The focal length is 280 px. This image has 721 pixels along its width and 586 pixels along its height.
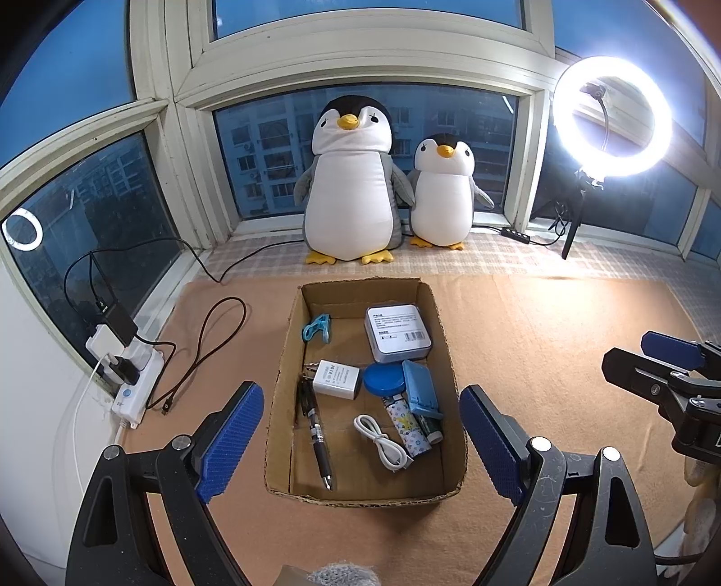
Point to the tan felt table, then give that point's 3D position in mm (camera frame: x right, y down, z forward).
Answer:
[541, 325], at (280, 27, 368)

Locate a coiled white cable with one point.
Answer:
(383, 444)

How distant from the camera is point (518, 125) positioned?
41.6 cm

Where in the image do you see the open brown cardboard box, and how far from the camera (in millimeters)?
[440,345], 293 millimeters

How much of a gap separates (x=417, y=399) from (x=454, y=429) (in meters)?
0.06

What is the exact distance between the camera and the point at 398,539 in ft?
0.64

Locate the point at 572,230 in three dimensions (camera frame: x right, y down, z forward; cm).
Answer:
(45.8, -16.9, 45.6)

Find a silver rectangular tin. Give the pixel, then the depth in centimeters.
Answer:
[398,332], 32.2 centimeters

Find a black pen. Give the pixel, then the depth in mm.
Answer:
(316, 433), 265 mm

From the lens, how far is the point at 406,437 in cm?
25.6

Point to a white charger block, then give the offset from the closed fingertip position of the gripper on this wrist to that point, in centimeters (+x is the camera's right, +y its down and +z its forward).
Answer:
(337, 377), offset (-2.7, 4.3, 17.2)

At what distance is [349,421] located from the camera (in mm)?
288

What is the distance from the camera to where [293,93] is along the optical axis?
412 mm

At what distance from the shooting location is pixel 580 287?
1.375 ft

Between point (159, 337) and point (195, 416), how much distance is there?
19.2 cm

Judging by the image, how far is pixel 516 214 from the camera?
1.781 ft

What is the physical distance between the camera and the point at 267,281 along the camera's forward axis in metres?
0.48

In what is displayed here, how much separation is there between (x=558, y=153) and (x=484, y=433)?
0.63 m

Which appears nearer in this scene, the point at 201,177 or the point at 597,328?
the point at 597,328

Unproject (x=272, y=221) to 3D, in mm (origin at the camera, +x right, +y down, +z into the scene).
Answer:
(-213, -207, 613)

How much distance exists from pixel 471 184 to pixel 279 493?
0.52m

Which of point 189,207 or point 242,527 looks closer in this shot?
point 242,527

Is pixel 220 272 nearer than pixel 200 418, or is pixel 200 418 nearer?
pixel 200 418
